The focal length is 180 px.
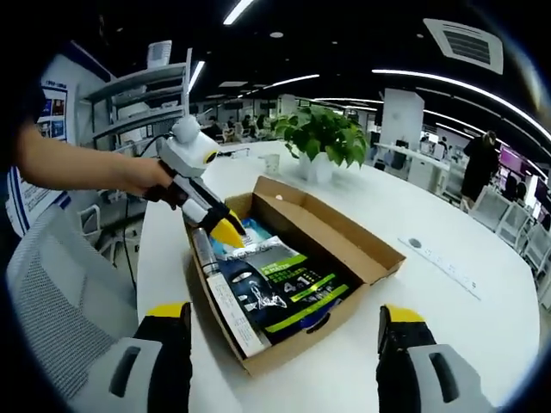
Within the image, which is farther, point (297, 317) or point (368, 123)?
point (368, 123)

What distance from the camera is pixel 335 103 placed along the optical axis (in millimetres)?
5260

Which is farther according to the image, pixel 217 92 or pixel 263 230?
pixel 217 92

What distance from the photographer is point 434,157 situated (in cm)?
356.0

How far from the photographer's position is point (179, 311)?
0.267 feet

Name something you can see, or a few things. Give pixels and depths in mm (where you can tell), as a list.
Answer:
- blue wipes pack (256,229): 359 mm
- potted plant (325,142): 564 mm
- shoe box (366,258): 307 mm
- dark green-striped pouch (280,288): 194 mm
- white table (448,297)

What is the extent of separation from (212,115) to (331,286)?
6776mm

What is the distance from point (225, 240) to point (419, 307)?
343mm

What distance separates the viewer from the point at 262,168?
0.85m

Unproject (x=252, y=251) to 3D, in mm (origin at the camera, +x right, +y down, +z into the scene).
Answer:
(-47, 47, 272)

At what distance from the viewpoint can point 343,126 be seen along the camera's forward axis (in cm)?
55.6

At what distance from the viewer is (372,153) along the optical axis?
417.9 cm

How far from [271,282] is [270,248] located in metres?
0.08

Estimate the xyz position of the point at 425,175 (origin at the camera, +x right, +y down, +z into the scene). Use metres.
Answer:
(2.239, -0.715, 2.176)

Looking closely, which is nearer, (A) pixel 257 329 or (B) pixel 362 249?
(A) pixel 257 329

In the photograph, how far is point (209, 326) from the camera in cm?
21.0

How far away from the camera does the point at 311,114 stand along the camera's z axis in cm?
51.9

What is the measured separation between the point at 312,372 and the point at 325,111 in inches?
26.18
